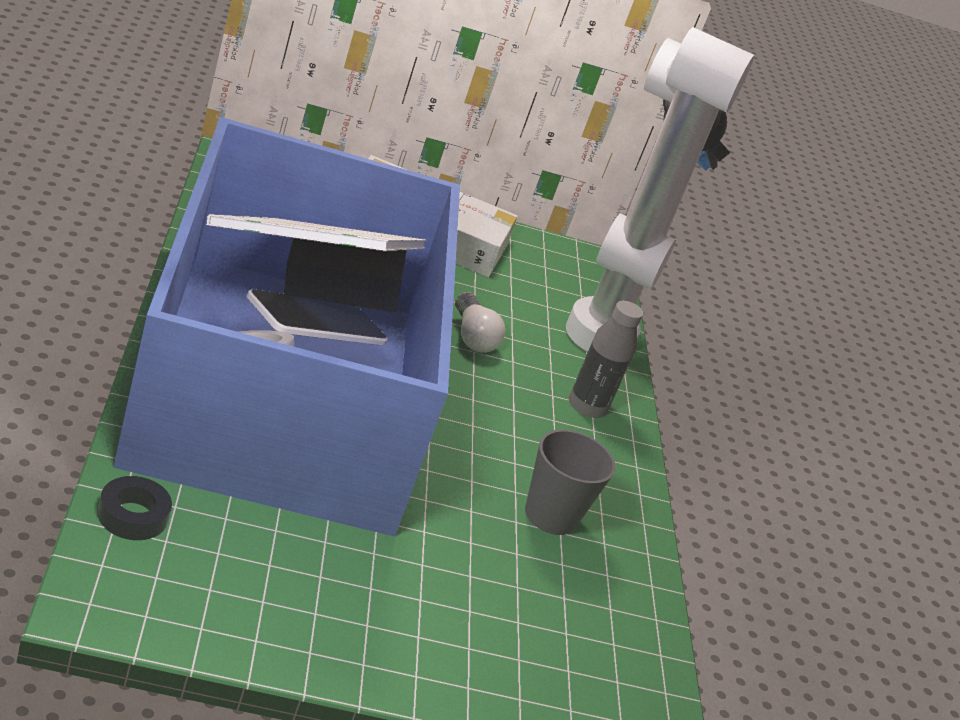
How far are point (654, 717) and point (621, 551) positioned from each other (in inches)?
8.16

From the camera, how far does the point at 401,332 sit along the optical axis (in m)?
1.634

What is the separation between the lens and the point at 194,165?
1.793 metres

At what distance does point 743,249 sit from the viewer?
12.847 ft

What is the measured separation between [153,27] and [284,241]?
8.166 feet

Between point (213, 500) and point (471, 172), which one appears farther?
point (471, 172)

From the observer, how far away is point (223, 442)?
1309 millimetres

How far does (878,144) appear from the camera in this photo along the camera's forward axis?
15.848ft

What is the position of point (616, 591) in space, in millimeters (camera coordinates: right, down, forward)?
(128, 217, 1400)

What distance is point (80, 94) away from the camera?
11.501 feet

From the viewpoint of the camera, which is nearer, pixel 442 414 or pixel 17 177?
pixel 442 414

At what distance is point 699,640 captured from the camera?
2.621 meters

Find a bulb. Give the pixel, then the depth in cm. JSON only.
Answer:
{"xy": [479, 324], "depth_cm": 162.4}

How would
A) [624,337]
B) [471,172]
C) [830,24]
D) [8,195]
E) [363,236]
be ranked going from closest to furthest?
[363,236] → [624,337] → [471,172] → [8,195] → [830,24]

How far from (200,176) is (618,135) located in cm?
75.8

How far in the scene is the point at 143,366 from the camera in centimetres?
126.4

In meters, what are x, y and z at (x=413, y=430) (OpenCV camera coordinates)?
(-0.058, 0.061, 1.298)

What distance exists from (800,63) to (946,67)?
81.8 cm
